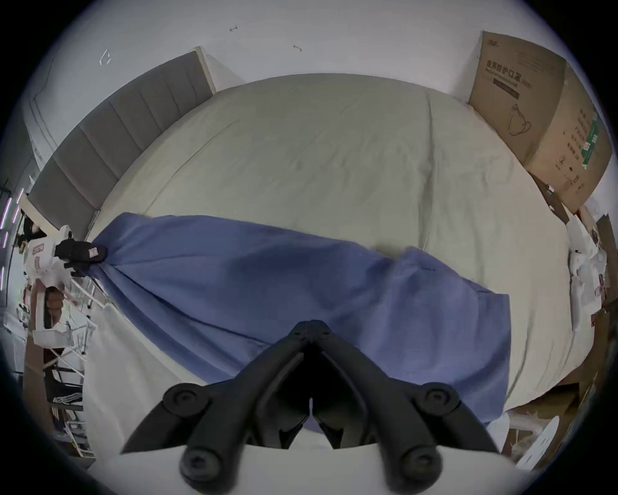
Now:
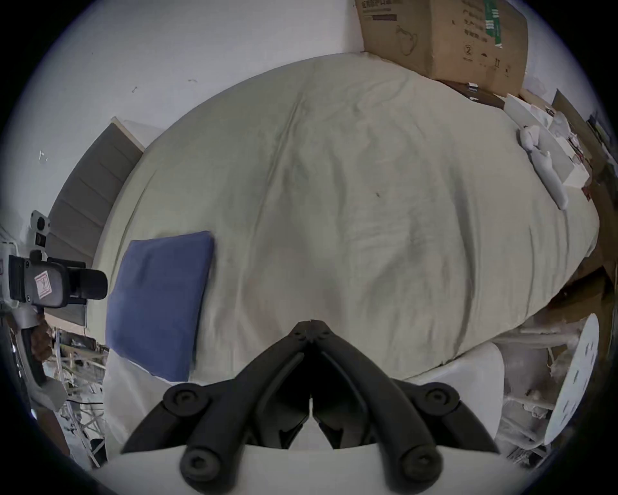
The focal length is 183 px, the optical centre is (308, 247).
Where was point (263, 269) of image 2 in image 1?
[413, 319]
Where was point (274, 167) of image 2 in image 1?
[424, 205]
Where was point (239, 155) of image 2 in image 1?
[379, 164]
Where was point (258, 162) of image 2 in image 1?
[405, 188]
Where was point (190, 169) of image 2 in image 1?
[300, 143]
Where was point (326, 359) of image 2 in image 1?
on the gripper
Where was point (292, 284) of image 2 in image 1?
[435, 342]
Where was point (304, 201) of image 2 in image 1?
[454, 263]
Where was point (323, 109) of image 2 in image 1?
[458, 163]
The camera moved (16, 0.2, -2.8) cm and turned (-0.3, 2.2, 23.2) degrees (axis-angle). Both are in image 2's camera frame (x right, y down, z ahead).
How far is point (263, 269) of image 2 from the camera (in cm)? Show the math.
Same point in image 1: (413, 319)
Lens distortion: too large to triangulate
Estimated depth ≈ 18.2 cm
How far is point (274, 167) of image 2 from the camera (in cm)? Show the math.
Same point in image 1: (424, 205)
Lens distortion: too large to triangulate
Estimated depth ≈ 23.9 cm
